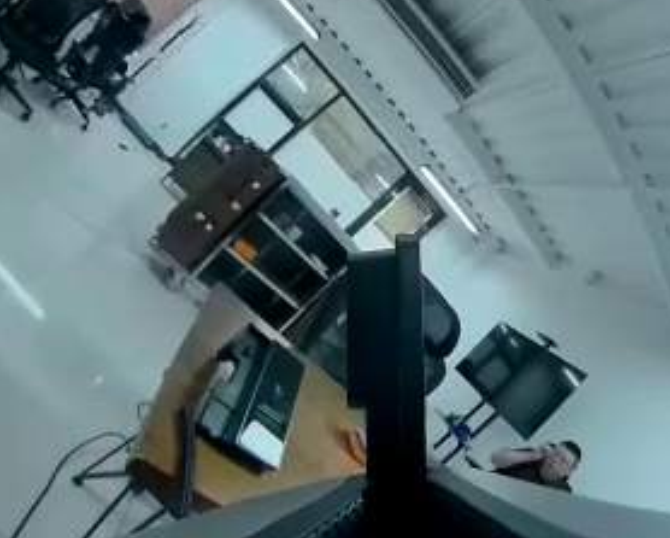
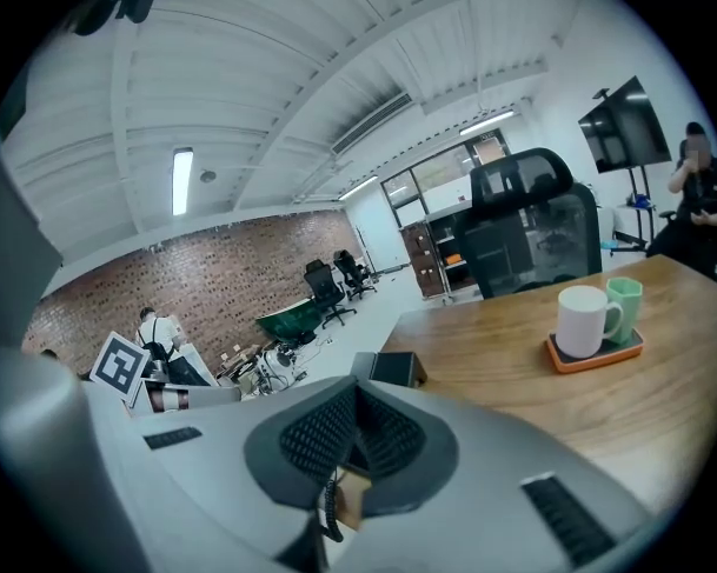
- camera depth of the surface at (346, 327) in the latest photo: 8 feet
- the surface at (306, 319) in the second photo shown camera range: 9 feet
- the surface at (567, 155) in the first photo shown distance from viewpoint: 8 feet
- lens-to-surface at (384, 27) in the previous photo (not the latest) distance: 9 feet
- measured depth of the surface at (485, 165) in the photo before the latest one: 11 feet
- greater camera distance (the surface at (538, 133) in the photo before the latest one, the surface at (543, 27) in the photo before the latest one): The surface at (538, 133) in the photo before the latest one
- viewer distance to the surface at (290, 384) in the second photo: 5 feet
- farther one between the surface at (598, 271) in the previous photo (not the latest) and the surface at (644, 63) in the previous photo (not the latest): The surface at (598, 271) in the previous photo (not the latest)
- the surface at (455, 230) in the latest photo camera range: 2 feet
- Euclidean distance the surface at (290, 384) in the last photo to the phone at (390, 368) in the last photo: 6 feet
